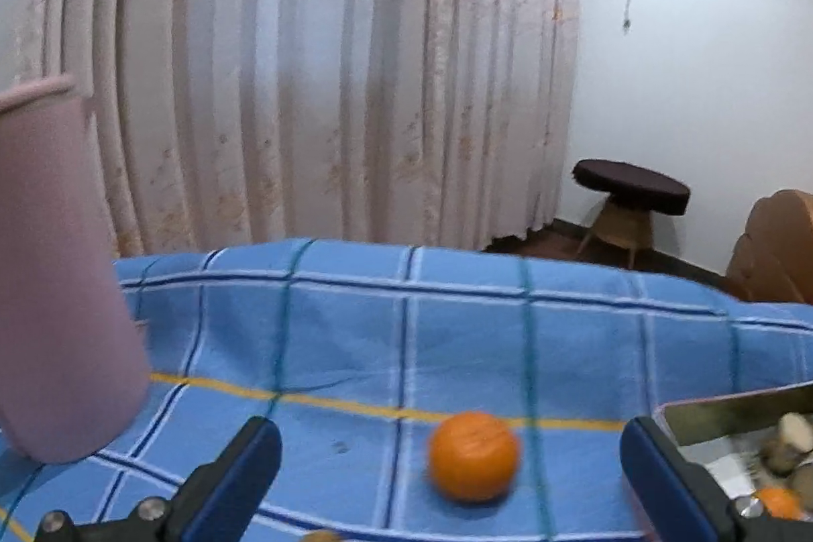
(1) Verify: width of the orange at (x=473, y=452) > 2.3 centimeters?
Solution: yes
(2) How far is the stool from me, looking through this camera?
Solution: approximately 169.4 centimeters
